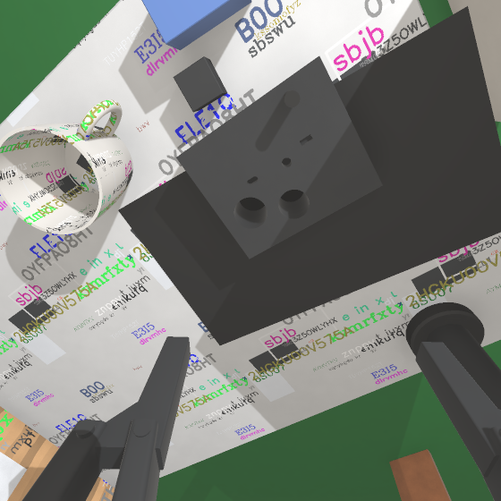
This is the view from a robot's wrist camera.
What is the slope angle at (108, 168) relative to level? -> roughly 88°
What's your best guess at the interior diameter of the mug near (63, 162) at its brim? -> roughly 8.8 cm
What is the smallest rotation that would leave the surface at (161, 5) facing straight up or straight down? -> roughly 0°
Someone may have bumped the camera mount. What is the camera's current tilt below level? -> roughly 64°
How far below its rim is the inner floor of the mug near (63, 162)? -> roughly 9.1 cm
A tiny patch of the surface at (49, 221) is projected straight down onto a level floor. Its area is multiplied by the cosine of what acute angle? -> roughly 89°
